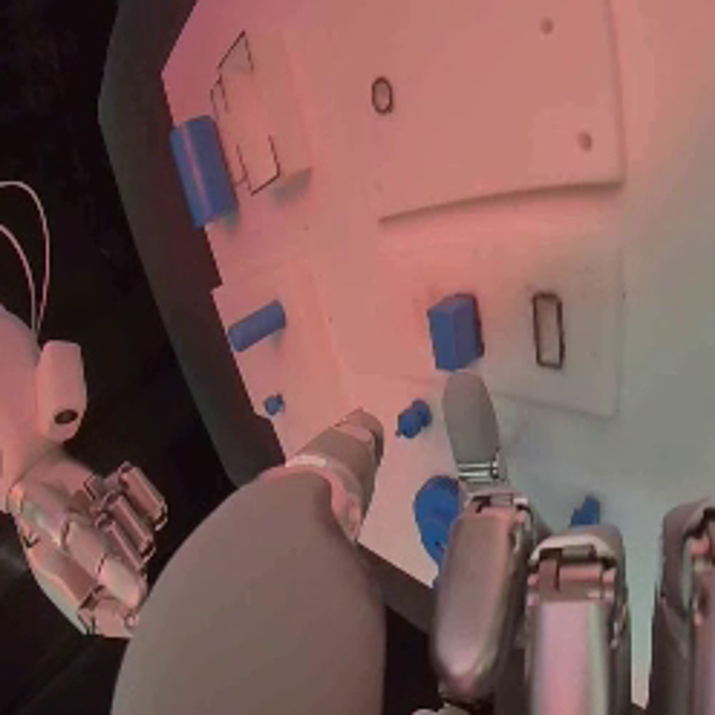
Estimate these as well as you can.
Give the depth of the gear at pixel (433, 508) relative to the camera.
21.9cm

Compare the depth of point (459, 344) and point (266, 93); which is closer to the camera?
point (459, 344)

I need to know if point (376, 185) is closer than 40cm to the camera. (yes/no)
yes

Could you check if point (425, 344) is closer to the camera than 10cm? (yes/no)
no

